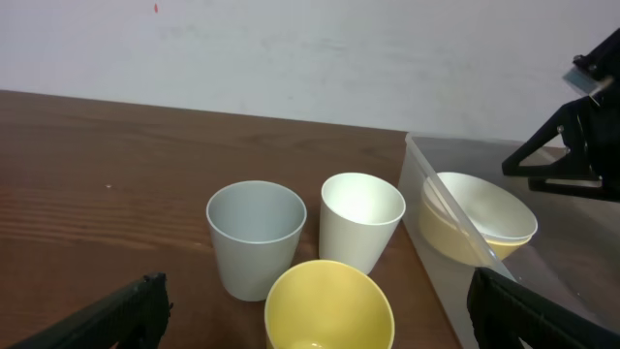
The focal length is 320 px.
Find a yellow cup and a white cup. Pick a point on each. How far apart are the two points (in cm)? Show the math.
Yellow cup: pixel (327, 310), depth ≈ 22.6 cm
White cup: pixel (362, 205), depth ≈ 32.2 cm
Difference across the image ≈ 7.8 cm
Depth difference = 32.2 − 22.6 = 9.6 cm
Total distance = √(difference across the image² + depth difference²) = √(7.8² + 9.6²) = 12.4 cm
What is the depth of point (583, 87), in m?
0.28
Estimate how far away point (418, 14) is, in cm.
50.9
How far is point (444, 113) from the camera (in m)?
0.61
